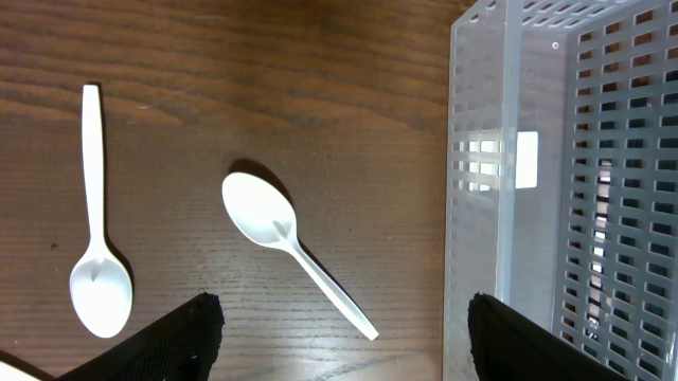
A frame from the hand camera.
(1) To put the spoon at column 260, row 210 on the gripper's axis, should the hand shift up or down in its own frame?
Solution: Down
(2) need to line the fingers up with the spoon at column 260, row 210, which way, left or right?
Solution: Left
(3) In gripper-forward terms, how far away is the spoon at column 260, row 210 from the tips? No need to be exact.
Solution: 14 centimeters
